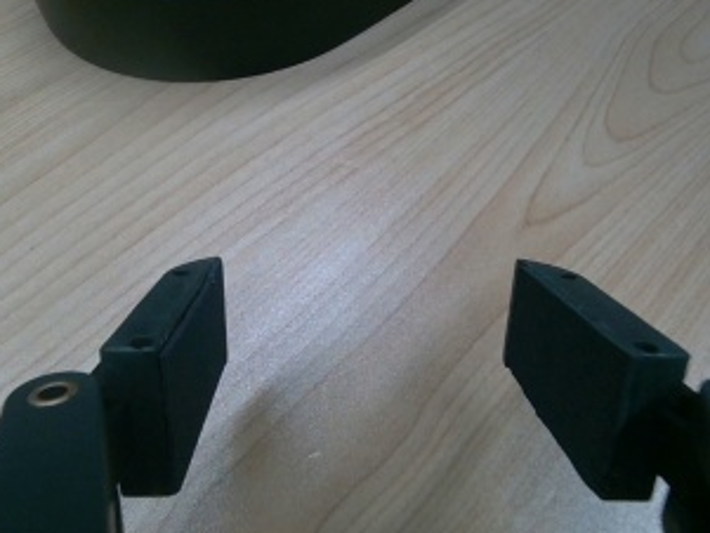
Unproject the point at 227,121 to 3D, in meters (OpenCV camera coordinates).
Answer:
(-0.042, -0.047, 0.165)

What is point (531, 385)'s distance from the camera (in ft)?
0.300

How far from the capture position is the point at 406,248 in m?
0.140

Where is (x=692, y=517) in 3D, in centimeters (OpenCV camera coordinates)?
(4.1, 3.1, 6.6)

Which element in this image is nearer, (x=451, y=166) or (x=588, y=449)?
(x=588, y=449)

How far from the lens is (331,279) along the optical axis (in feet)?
0.440

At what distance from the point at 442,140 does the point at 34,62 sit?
5.94 inches

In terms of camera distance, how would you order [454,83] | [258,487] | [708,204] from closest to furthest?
[258,487] < [708,204] < [454,83]

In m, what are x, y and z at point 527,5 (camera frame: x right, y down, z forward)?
(0.066, -0.100, 0.201)

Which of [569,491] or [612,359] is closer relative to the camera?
[612,359]

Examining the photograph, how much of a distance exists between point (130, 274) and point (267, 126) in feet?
0.213

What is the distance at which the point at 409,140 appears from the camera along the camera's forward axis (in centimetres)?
16.1

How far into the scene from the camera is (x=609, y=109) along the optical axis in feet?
0.558

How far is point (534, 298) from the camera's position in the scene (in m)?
0.087

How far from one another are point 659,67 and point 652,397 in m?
0.155

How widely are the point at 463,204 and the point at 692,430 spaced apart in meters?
0.091

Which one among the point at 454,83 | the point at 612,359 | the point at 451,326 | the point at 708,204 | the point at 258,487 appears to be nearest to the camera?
the point at 612,359

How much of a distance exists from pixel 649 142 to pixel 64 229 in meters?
0.176

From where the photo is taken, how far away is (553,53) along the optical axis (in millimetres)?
186

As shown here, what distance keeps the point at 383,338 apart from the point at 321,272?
0.024 m

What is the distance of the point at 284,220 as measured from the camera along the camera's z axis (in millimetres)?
144

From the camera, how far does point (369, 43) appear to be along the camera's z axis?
187mm

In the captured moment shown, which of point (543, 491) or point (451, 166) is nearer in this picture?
point (543, 491)
